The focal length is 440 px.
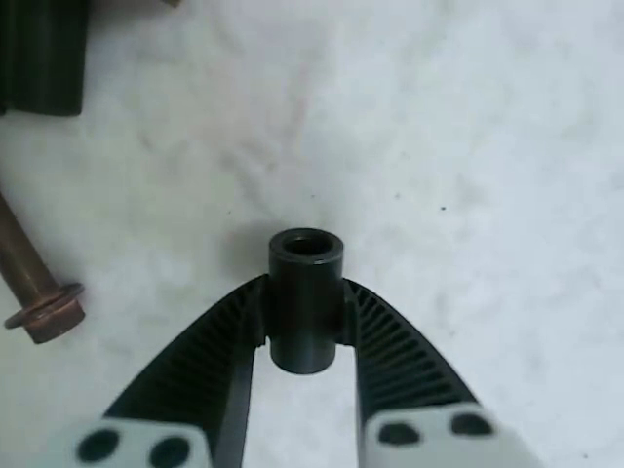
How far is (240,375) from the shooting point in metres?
0.096

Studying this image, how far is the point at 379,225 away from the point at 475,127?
0.117 ft

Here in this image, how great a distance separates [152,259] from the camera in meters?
0.126

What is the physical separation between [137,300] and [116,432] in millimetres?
60

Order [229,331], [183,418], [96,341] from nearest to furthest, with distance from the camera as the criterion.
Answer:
[183,418]
[229,331]
[96,341]

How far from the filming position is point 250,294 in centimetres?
11.5

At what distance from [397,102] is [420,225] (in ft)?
0.112

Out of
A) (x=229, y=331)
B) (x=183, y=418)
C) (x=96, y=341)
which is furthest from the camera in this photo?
(x=96, y=341)

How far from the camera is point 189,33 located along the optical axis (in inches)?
4.20

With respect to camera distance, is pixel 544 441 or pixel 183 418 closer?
pixel 183 418

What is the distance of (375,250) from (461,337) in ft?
0.132

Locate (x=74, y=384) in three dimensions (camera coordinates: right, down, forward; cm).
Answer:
(-7.7, 4.7, 13.9)

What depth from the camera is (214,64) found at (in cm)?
10.9

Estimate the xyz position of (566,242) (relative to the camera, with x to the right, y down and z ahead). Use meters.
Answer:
(0.070, 0.002, 0.126)

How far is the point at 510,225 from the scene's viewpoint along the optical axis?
12.4 centimetres

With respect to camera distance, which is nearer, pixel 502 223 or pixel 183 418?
pixel 183 418

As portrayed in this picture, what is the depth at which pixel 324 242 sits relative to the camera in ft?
0.383

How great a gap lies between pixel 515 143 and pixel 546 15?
0.031 m

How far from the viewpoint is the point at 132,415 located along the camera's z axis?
8.0cm

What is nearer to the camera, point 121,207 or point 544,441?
point 121,207

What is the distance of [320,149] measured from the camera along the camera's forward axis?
116mm

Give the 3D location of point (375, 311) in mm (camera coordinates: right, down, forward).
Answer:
(14, 19, 110)

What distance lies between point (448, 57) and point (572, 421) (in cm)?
12.5
